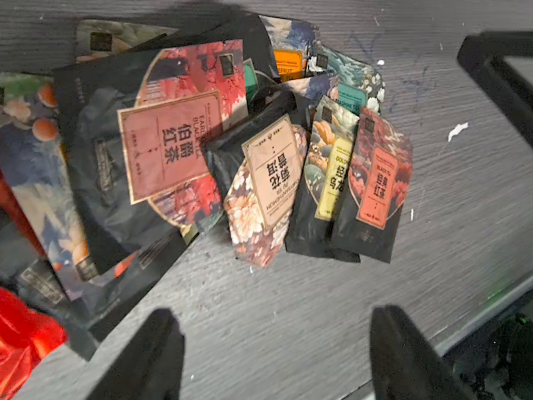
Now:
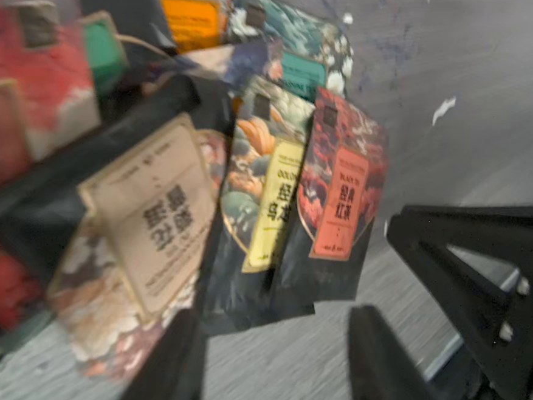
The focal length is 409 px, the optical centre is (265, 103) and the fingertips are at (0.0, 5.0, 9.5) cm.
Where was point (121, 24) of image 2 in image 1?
[256, 65]
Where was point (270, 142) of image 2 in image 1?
[331, 137]
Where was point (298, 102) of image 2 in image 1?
[349, 114]
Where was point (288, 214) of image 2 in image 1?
[342, 186]
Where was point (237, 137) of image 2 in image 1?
[313, 131]
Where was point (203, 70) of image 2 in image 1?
[295, 90]
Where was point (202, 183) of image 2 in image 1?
[295, 155]
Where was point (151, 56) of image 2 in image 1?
[269, 82]
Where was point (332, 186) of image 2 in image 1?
[371, 172]
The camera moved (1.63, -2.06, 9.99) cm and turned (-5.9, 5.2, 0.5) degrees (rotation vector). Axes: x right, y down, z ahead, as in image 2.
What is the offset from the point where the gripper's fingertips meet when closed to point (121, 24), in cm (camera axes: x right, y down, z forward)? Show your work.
In image 1: (256, 65)
Lens distortion: small
Without the rotation = (256, 65) rotated by (5.9, -5.2, -0.5) degrees = (218, 22)
Parallax in x = 218 - 121 = 97 px
Pixels from centre = 218 - 265 = -47 px
Depth = (focal length * move right - pixels from centre * move ahead) / parallax = (409 * 1.63 - (-47) * 9.99) / 97 = (666.67 - (-469.53)) / 97 = 1136.2 / 97 = 11.7 cm
Right of the camera = (x - centre x) * depth / focal length = (121 - 265) * 11.7 / 409 = -4.1 cm
Down from the camera = (y - centre y) * depth / focal length = (24 - 103) * 11.7 / 409 = -2.3 cm
From the fingertips = (right, down, depth) - fingertips = (-4.1, -2.3, 11.7) - (0.0, 5.0, 9.5) = (-4.1, -7.3, 2.2) cm
Would closing now pinch that exact spot? no
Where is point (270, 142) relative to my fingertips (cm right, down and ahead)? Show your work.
In image 1: (331, 137)
Lens distortion: small
Without the rotation = (331, 137) rotated by (5.9, -5.2, -0.5) degrees = (293, 94)
Parallax in y = 94 - 142 = -48 px
Pixels from centre = 94 - 103 = -9 px
Depth = (focal length * move down - pixels from centre * move ahead) / parallax = (409 * (-2.06) - (-9) * 9.99) / (-48) = (-842.54 - (-89.91)) / (-48) = -752.63 / (-48) = 15.7 cm
Right of the camera = (x - centre x) * depth / focal length = (270 - 265) * 15.7 / 409 = 0.2 cm
Down from the camera = (y - centre y) * depth / focal length = (142 - 103) * 15.7 / 409 = 1.5 cm
From the fingertips = (right, down, depth) - fingertips = (0.2, 1.5, 15.7) - (0.0, 5.0, 9.5) = (0.2, -3.5, 6.2) cm
Would closing now pinch that exact spot? no
